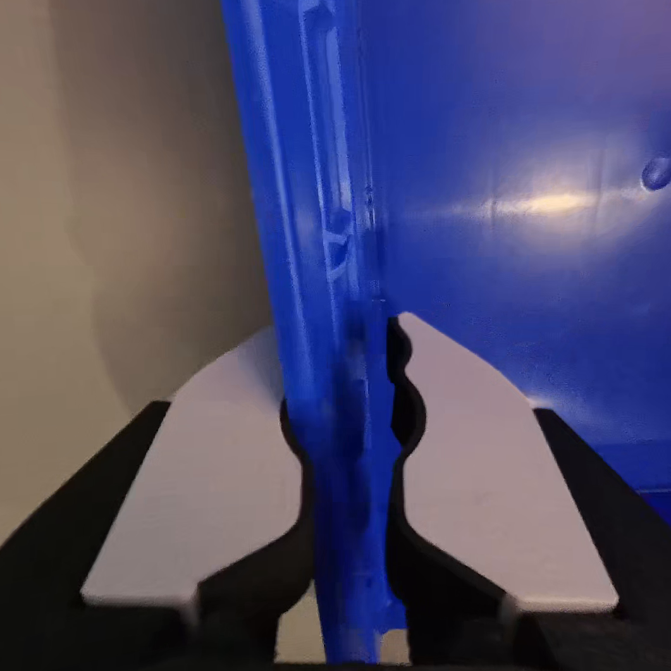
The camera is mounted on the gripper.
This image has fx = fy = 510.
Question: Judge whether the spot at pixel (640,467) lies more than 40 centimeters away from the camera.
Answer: nope

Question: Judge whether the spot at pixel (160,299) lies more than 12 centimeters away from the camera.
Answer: yep

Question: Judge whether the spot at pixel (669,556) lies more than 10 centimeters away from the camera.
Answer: nope

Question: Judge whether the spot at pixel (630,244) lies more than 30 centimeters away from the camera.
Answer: nope

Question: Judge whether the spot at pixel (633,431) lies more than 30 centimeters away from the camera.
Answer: nope

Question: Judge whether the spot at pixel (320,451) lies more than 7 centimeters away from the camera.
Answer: yep

